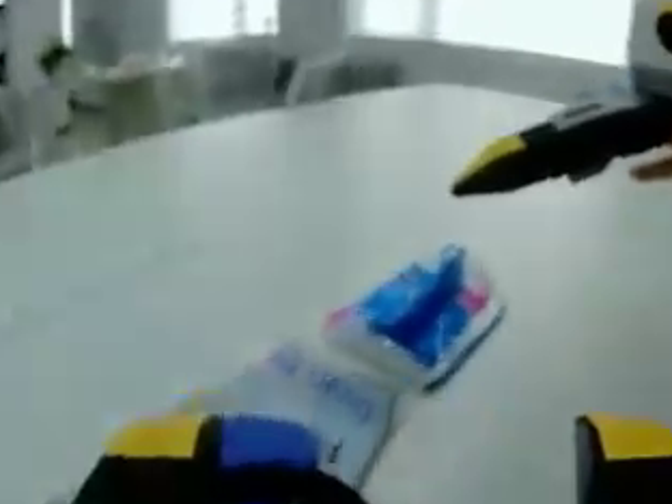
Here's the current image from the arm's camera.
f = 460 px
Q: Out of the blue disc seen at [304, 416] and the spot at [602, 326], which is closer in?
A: blue disc seen at [304, 416]
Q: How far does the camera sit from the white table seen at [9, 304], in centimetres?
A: 40.4
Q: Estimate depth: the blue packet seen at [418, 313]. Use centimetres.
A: 35.9
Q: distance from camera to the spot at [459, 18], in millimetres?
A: 2205
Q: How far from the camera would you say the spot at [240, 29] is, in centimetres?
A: 330.3
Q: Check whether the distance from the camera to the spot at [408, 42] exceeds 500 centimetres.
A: No.
